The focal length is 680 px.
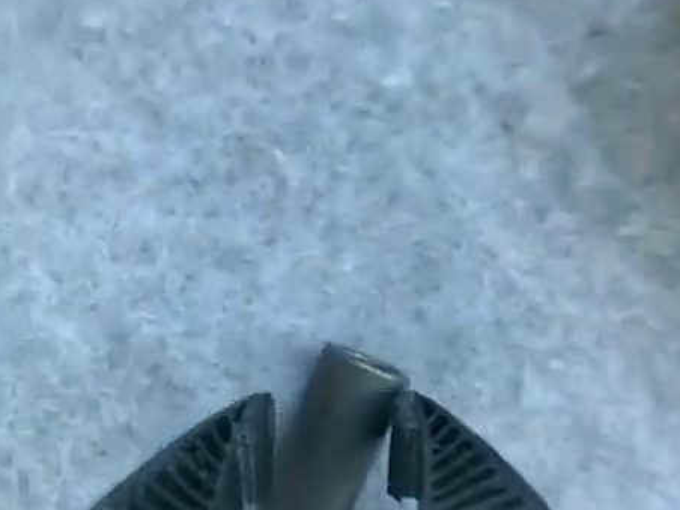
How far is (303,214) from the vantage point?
0.144 meters

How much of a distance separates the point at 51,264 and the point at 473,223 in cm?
9.1

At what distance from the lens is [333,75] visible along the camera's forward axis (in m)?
0.145

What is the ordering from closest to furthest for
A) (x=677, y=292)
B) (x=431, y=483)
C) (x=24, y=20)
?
(x=431, y=483) → (x=677, y=292) → (x=24, y=20)

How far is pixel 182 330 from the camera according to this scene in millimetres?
146

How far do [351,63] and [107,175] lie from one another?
57 mm

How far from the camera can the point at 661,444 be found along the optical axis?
131mm

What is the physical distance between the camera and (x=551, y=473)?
134mm

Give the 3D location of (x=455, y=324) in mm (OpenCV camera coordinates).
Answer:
(24, 14, 138)

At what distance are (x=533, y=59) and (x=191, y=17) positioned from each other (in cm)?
7.2

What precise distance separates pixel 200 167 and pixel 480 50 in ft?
0.208

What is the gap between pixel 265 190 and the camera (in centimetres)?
14.5

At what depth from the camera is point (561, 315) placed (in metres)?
0.135

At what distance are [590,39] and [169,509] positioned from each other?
0.117 m

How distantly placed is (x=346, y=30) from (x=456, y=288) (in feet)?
0.191

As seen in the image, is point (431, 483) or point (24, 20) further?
point (24, 20)

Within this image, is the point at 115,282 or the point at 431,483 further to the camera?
the point at 115,282

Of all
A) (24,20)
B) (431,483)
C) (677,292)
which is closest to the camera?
(431,483)

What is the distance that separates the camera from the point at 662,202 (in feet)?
0.441

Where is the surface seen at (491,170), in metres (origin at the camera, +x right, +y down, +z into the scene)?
(0.031, -0.017, 0.139)

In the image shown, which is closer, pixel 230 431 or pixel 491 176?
pixel 230 431

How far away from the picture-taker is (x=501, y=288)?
13.7cm

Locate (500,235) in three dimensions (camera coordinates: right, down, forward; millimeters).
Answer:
(33, -4, 138)
